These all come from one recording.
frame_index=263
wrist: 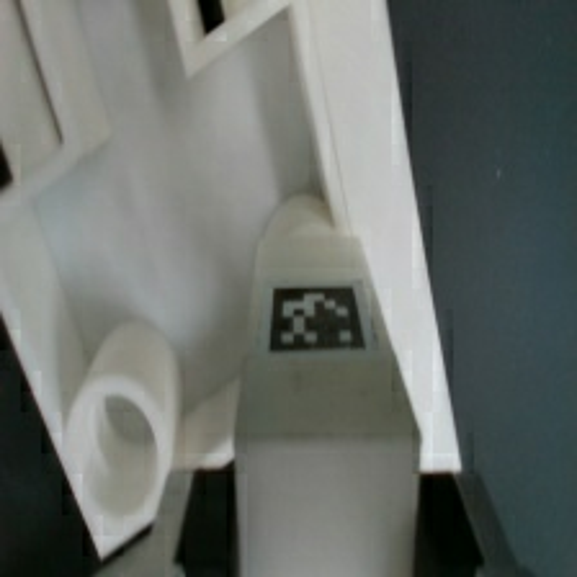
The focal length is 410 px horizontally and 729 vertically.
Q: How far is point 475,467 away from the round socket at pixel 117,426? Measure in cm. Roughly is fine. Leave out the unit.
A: 15
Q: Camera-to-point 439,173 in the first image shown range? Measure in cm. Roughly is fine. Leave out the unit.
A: 15
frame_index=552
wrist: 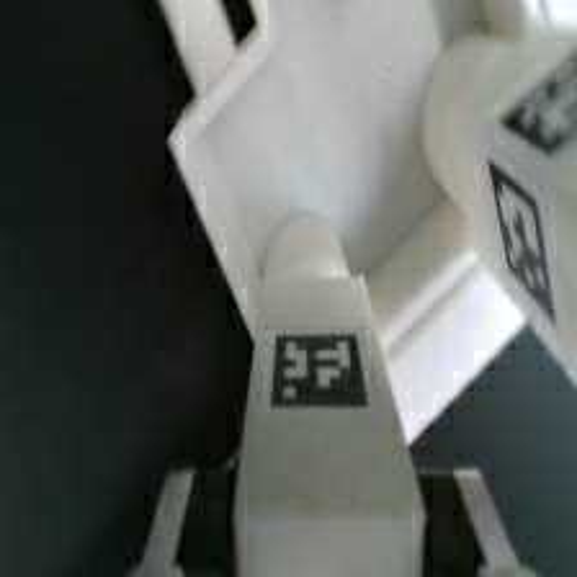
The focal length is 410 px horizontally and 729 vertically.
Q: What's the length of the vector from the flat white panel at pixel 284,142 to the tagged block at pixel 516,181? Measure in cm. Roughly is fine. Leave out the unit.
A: 8
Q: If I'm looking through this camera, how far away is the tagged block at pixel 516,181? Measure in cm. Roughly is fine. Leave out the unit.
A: 9
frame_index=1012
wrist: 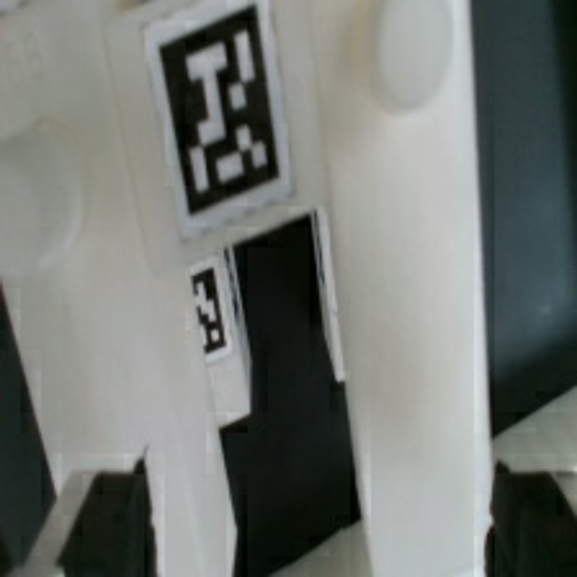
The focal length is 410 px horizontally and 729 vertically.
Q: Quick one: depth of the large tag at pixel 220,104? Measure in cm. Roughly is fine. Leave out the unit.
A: 8
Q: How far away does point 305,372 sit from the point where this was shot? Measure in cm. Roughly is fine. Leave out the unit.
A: 20
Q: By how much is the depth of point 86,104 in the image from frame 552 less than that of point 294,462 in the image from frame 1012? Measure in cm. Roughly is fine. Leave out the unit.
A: 7
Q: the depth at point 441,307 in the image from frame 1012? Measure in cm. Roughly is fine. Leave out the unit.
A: 9
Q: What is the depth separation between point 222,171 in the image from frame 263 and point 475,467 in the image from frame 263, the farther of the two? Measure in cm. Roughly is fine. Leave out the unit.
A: 4
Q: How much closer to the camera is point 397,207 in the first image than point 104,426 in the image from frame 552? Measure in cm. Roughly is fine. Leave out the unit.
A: 4
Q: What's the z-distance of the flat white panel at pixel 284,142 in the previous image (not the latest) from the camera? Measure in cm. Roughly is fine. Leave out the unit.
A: 15
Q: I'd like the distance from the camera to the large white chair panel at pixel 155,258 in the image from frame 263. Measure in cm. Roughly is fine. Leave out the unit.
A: 14
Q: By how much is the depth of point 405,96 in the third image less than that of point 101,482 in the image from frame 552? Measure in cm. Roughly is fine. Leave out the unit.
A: 10
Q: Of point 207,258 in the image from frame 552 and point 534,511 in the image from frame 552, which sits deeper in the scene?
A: point 534,511 in the image from frame 552
